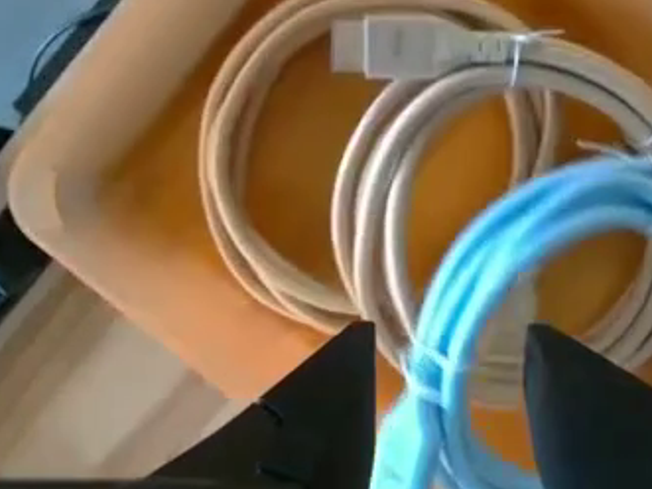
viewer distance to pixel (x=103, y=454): 28.4 cm
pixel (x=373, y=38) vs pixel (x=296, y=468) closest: pixel (x=296, y=468)
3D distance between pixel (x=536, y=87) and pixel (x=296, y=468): 20.8 cm
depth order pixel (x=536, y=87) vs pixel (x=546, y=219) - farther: pixel (x=536, y=87)
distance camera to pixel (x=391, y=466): 19.0 cm
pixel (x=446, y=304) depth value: 19.2 cm
